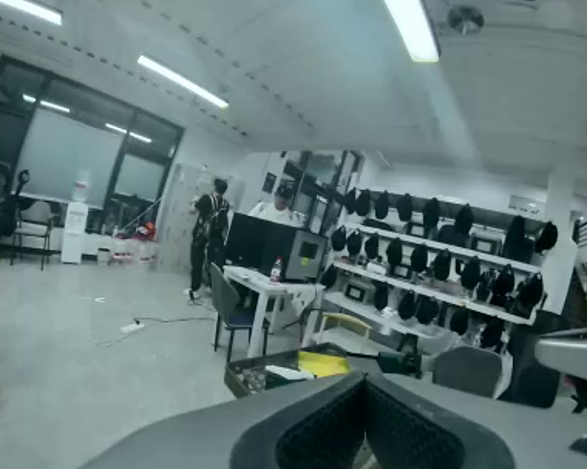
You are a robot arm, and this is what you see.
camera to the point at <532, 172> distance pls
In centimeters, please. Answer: 173.4 centimeters.
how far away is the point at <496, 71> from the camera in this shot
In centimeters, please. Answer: 121.5 centimeters.
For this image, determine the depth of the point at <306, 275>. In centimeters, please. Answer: 208.8 centimeters.
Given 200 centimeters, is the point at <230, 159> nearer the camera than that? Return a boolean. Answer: False
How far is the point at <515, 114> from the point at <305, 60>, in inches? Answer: 83.0 inches.
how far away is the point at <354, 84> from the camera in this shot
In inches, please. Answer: 86.8 inches.
